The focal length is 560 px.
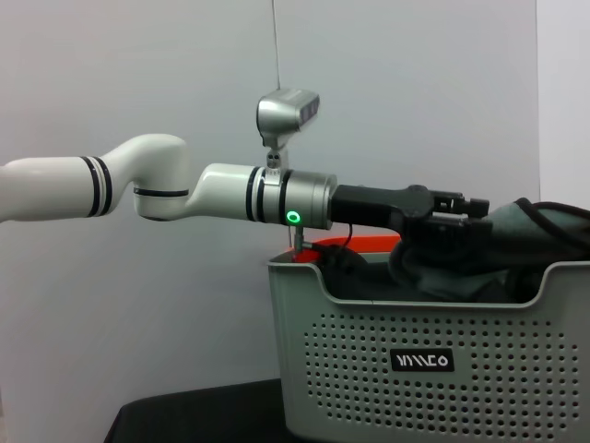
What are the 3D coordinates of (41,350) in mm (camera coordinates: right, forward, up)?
(-342, 746, -167)

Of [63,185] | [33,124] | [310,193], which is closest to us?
[63,185]

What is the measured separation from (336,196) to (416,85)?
331 mm

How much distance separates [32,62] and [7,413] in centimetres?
46.0

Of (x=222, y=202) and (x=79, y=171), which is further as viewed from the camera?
(x=222, y=202)

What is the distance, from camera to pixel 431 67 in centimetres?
81.4

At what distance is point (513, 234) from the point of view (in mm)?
513

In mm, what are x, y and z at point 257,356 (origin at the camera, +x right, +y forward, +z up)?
(-62, 796, -189)

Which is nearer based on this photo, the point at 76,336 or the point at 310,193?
the point at 310,193

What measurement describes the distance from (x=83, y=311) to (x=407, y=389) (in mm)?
450

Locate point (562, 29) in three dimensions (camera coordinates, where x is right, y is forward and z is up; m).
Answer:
(0.367, 0.790, 0.273)

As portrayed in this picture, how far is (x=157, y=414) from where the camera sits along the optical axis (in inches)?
27.36

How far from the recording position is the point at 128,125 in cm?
74.9

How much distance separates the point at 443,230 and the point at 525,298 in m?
0.094

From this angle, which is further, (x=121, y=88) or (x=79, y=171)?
(x=121, y=88)

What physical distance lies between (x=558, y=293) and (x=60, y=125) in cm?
61.9

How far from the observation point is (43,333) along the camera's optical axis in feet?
2.445

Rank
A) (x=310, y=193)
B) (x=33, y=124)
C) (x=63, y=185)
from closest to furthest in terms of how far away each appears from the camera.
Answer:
(x=63, y=185)
(x=310, y=193)
(x=33, y=124)

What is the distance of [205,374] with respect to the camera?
0.785m

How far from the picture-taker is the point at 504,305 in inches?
19.35

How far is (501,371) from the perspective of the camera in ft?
1.655

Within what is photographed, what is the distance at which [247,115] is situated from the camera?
0.775 metres

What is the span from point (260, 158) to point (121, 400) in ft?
1.251
